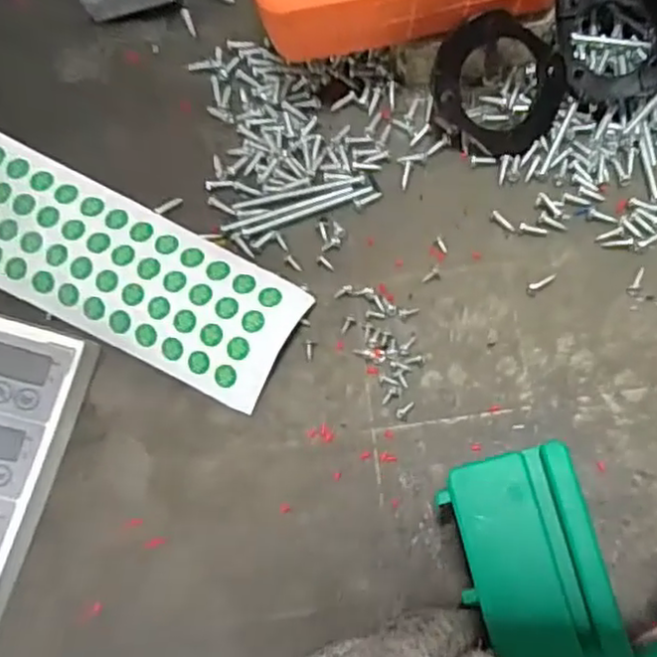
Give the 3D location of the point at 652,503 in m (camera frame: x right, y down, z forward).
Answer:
(0.131, 0.071, 0.252)

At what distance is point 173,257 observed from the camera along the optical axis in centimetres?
31.7

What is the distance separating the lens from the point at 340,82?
342mm

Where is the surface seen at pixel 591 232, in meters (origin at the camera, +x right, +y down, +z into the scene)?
(0.120, -0.044, 0.295)

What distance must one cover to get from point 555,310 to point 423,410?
0.237ft

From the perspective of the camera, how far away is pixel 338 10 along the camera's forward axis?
0.940 ft

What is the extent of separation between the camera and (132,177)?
340 mm

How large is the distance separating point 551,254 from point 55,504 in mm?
234

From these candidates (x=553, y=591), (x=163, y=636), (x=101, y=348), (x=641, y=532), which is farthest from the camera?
(x=101, y=348)

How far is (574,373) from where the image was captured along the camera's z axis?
0.905 ft

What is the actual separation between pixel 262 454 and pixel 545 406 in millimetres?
120

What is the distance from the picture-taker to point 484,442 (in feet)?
0.891

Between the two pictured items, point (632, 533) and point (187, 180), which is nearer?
point (632, 533)

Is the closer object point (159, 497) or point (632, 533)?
point (632, 533)

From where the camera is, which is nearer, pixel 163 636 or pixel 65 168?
pixel 163 636

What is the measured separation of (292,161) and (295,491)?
0.498ft

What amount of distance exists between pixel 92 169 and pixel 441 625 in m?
0.254

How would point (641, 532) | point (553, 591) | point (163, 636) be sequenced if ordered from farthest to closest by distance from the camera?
point (163, 636) > point (641, 532) > point (553, 591)

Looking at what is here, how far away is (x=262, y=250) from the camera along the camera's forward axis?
32.2 cm

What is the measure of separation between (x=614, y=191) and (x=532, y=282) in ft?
0.197

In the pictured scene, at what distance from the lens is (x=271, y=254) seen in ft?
1.052

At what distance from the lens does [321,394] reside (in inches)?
11.70

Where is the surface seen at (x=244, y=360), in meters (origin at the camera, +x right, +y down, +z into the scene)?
(-0.032, 0.014, 0.300)
